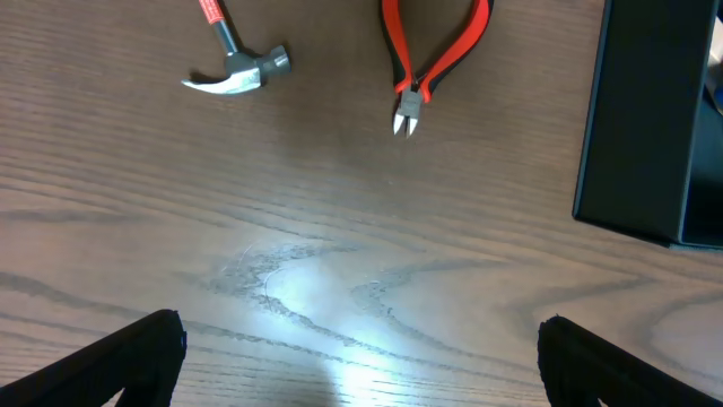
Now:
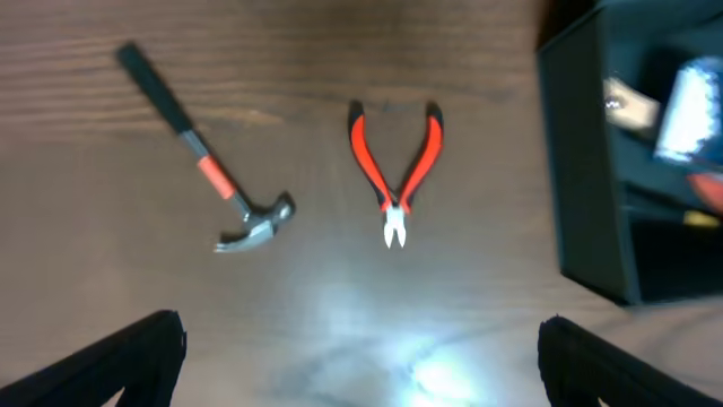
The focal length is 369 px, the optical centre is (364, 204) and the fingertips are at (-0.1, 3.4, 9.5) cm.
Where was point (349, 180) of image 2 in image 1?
[364, 47]
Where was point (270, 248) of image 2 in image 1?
[251, 101]
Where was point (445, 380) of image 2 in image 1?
[418, 312]
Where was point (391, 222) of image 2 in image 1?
[405, 107]
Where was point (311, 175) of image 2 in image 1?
[321, 30]
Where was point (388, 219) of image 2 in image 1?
[401, 103]
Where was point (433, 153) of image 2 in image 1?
[473, 35]
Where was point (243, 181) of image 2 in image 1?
[236, 16]
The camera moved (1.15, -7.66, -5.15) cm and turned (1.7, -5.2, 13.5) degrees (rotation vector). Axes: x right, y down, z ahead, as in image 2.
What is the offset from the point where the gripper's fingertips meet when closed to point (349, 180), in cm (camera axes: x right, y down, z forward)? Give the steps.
Match in image 1: (364, 47)
Lens distortion: small
Without the rotation = (364, 47) rotated by (-1.7, 5.2, -13.5) degrees = (362, 60)
Shift in y = 60 - 180 = -120 px
Pixels from centre = 60 - 204 = -144 px
Depth = (focal length * move down - pixels from centre * move ahead) / shift = (369 * (-7.66) - (-144) * (-5.15)) / (-120) = (-2826.54 - 741.6) / (-120) = -3568.14 / (-120) = 29.7 cm
Right of the camera = (x - centre x) * depth / focal length = (349 - 364) * 29.7 / 369 = -1.2 cm
Down from the camera = (y - centre y) * depth / focal length = (180 - 204) * 29.7 / 369 = -1.9 cm
Offset = (right, down, depth) - fingertips = (-1.2, -1.9, 29.7) - (-0.1, 3.4, 9.5) = (-1.1, -5.3, 20.2) cm
If I closed now, would that point be between the fingertips? no
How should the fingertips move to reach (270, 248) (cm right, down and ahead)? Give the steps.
Match in image 1: (251, 101)
Lens distortion: small
Without the rotation = (251, 101) rotated by (-1.7, 5.2, -13.5) degrees = (268, 139)
Shift in y = 139 - 248 = -109 px
Pixels from centre = 139 - 204 = -65 px
Depth = (focal length * move down - pixels from centre * move ahead) / shift = (369 * (-7.66) - (-65) * (-5.15)) / (-109) = (-2826.54 - 334.75) / (-109) = -3161.29 / (-109) = 29.0 cm
Right of the camera = (x - centre x) * depth / focal length = (270 - 364) * 29.0 / 369 = -7.4 cm
Down from the camera = (y - centre y) * depth / focal length = (248 - 204) * 29.0 / 369 = 3.5 cm
Offset = (right, down, depth) - fingertips = (-7.4, 3.5, 29.0) - (-0.1, 3.4, 9.5) = (-7.3, 0.1, 19.5) cm
If I closed now, would that point be between the fingertips? no
